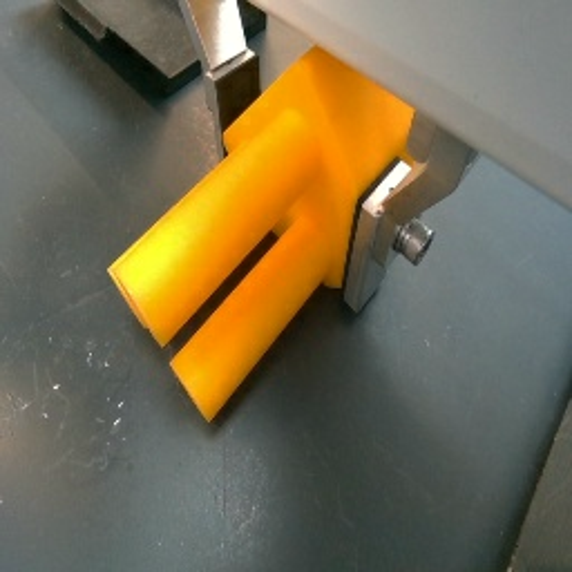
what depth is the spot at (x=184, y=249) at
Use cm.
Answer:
10.2 cm
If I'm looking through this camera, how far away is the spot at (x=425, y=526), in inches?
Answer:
4.1 in
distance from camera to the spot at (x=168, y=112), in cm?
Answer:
18.4 cm
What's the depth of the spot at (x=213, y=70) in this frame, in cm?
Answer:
14.1 cm
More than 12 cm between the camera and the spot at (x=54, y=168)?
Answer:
yes
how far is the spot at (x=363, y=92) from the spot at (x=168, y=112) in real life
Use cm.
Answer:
11.5 cm
